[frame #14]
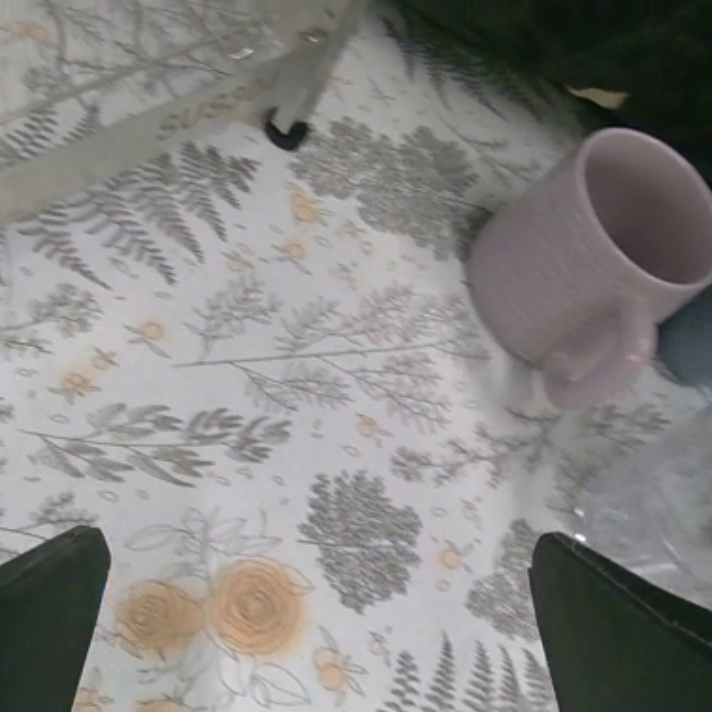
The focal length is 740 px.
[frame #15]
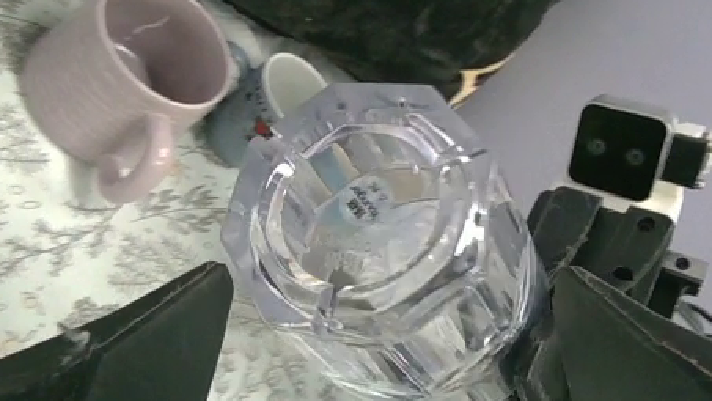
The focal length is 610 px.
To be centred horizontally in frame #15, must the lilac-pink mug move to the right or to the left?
Right
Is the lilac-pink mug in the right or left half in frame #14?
Right
